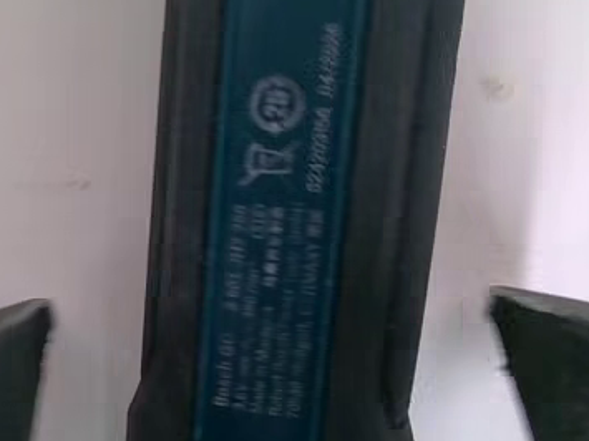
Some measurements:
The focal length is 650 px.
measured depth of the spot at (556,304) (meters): 0.092
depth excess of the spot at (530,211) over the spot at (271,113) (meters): 0.038
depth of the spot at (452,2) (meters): 0.078
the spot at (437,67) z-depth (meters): 0.077
